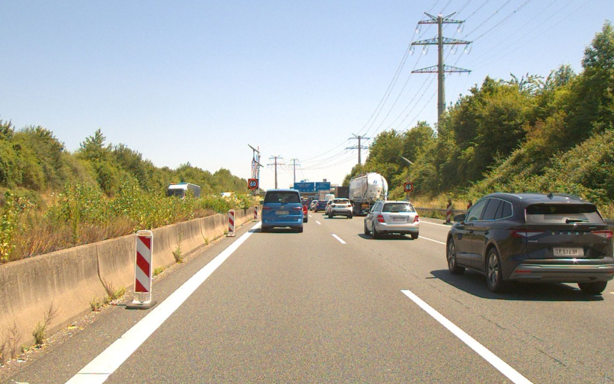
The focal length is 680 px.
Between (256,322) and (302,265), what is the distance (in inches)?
280

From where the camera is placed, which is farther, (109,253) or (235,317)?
(109,253)

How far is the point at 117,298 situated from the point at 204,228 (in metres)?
12.5

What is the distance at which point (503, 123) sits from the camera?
64.2m

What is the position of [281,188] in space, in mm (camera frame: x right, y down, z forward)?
(-1152, -148, 30242)

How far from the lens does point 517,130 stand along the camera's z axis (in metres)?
63.6

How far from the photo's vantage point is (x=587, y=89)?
172 ft

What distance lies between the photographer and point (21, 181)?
68231 mm

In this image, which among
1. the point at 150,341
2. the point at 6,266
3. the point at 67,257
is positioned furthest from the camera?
the point at 67,257

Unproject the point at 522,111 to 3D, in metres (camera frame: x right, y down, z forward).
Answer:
(20.50, -7.26, 64.51)

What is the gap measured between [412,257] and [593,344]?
10317mm

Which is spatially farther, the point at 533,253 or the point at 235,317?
the point at 533,253

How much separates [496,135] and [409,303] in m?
57.6

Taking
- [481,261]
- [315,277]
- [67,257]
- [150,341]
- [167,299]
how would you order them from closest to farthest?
[150,341], [67,257], [167,299], [481,261], [315,277]

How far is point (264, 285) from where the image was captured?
38.5ft

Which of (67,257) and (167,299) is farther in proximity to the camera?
(167,299)

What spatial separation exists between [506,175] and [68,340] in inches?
2002

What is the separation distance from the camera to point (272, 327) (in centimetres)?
794

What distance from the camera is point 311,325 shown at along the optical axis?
814 cm

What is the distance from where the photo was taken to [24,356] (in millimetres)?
6363

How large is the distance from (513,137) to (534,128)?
206 cm

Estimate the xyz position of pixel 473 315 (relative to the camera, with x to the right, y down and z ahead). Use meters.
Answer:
(2.18, 1.54, 8.83)

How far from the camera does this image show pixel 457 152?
78.3 meters
